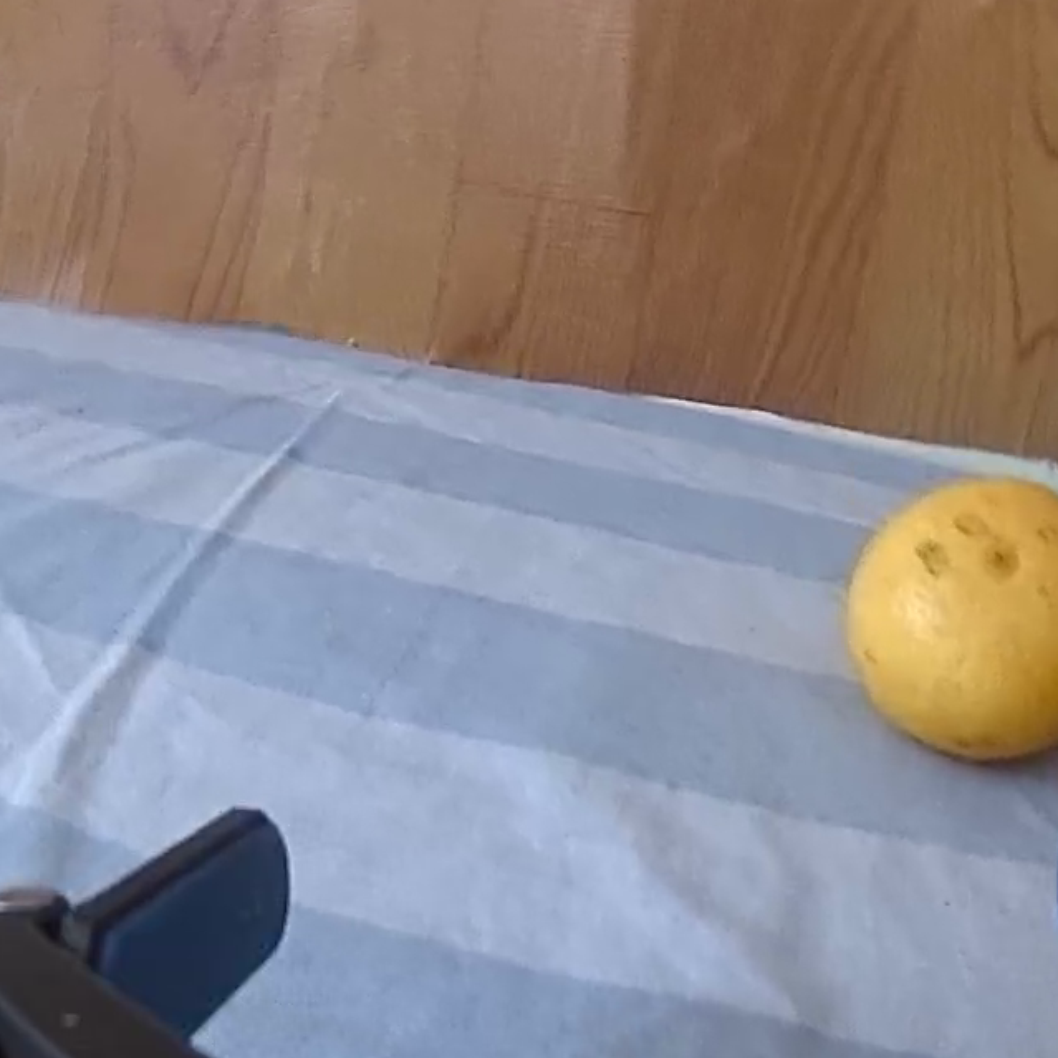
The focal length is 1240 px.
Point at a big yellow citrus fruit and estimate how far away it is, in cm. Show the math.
Pixel: (985, 610)
Endpoints: (986, 480), (986, 759)
Apparent size = 759 - 480 = 279 px
Physical size: about 6.3 cm
Distance from the camera = focal length * physical size / apparent size = 1240 * 6.3 / 279 = 28.0 cm
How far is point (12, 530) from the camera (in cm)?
29.2
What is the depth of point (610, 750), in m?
0.259
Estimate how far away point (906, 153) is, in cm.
50.1
